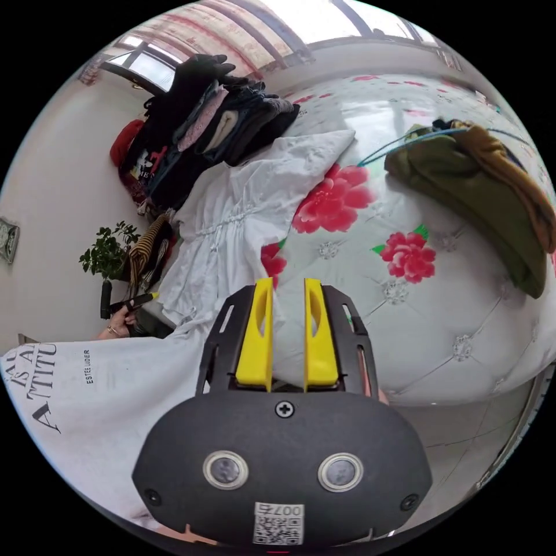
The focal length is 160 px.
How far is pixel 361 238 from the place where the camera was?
0.22 meters

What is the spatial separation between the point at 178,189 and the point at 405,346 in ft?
3.02

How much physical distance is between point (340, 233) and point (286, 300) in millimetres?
141

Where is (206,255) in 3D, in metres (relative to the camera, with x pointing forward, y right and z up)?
(0.383, -0.186, 0.067)

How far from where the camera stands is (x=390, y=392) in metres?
0.14

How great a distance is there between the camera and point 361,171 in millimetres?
255

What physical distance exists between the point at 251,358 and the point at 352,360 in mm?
44

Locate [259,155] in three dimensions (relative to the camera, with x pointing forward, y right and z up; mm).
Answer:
(498, -77, 478)

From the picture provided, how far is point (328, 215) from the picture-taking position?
10.41 inches

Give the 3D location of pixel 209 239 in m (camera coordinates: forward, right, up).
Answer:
(0.399, -0.186, 0.114)

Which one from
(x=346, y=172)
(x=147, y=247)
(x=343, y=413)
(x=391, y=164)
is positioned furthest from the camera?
(x=147, y=247)

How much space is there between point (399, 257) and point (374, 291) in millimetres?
61

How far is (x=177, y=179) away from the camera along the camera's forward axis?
0.55 meters

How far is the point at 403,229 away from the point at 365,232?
0.06m

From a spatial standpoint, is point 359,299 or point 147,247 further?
point 147,247

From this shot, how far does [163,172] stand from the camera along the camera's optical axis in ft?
1.61

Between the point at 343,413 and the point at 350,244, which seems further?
the point at 350,244

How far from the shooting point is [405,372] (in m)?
0.14

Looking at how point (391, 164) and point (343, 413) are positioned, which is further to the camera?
point (391, 164)

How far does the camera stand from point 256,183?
1.126 feet

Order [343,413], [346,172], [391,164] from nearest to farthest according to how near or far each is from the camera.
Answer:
[343,413]
[391,164]
[346,172]

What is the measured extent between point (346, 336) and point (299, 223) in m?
0.26

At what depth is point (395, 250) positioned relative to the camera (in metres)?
0.19
